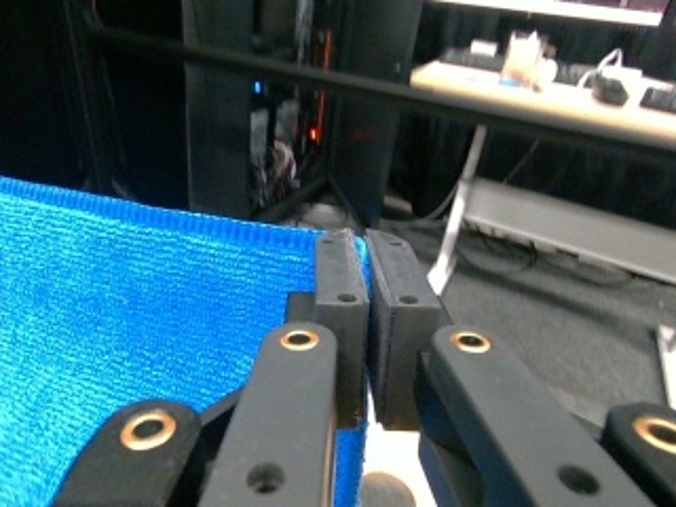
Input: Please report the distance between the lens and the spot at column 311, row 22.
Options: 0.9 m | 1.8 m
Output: 1.8 m
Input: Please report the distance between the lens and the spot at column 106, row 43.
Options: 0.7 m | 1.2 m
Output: 1.2 m
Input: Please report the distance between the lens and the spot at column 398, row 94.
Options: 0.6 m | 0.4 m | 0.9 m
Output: 0.9 m
